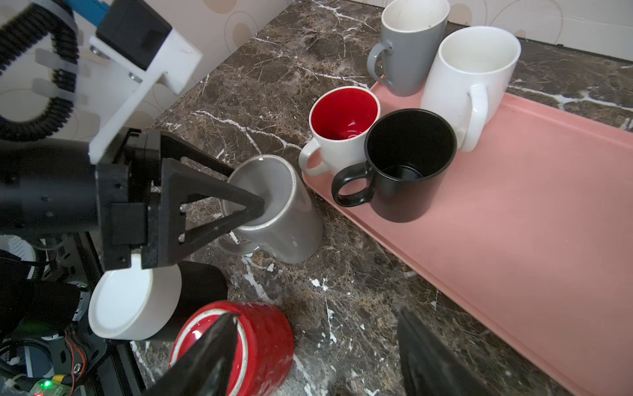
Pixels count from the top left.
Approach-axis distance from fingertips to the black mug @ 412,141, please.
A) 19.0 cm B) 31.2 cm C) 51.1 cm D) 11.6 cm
A) 19.0 cm
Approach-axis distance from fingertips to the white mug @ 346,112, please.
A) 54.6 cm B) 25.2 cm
B) 25.2 cm
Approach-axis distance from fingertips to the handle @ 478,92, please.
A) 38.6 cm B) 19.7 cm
B) 19.7 cm
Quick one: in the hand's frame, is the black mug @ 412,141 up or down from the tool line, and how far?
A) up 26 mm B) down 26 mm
A) up 26 mm
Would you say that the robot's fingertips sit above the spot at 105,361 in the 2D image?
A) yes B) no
A) yes
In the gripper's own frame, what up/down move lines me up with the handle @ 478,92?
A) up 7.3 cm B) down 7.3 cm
A) up 7.3 cm
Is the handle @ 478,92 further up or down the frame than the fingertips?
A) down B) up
B) up
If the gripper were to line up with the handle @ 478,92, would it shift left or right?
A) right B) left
A) right
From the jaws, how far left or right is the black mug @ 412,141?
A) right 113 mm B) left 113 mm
A) right 113 mm
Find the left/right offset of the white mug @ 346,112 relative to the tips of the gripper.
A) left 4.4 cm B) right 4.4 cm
B) right 4.4 cm
